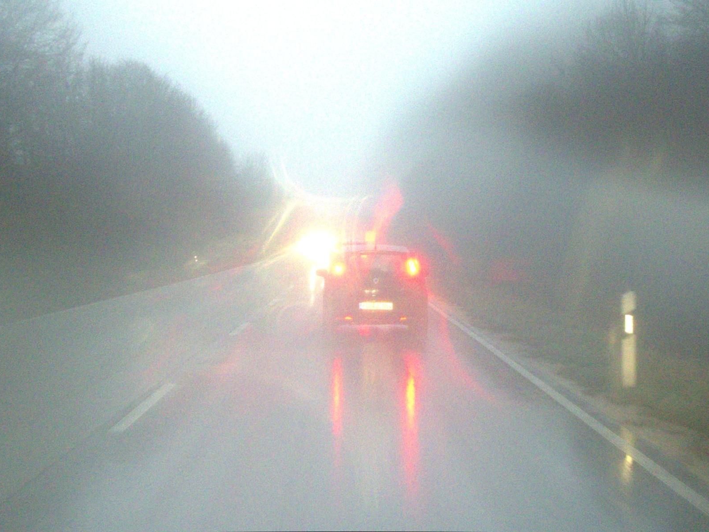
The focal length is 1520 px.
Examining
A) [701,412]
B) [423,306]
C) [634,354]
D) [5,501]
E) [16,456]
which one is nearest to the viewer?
[5,501]

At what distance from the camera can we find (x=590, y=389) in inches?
622

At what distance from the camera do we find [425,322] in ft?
75.3

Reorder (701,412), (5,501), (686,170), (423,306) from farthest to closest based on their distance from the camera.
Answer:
(686,170) > (423,306) > (701,412) > (5,501)

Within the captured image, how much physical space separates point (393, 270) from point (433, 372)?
1.63m

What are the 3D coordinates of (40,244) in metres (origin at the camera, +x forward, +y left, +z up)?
(48.95, 10.13, 0.70)

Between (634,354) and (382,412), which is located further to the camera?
(382,412)

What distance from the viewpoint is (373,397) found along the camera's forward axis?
2283cm

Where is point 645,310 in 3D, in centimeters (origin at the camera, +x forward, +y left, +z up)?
(1544, -295, -45)

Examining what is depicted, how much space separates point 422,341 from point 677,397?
8265mm

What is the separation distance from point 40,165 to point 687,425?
4118 cm

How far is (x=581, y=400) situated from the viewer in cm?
1550

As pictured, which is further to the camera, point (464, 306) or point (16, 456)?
point (464, 306)

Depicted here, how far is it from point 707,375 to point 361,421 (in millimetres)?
7322

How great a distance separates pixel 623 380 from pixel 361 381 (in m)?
7.94

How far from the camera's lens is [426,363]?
23024 millimetres

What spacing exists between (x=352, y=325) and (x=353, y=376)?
0.77 m

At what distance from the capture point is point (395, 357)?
22.9m

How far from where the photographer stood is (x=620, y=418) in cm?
1350

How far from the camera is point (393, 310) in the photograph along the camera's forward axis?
22894 mm

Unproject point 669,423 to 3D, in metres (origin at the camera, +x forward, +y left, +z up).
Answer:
(12.92, -2.67, -1.32)

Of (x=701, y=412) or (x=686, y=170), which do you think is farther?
(x=686, y=170)

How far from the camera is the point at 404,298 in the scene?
2290cm
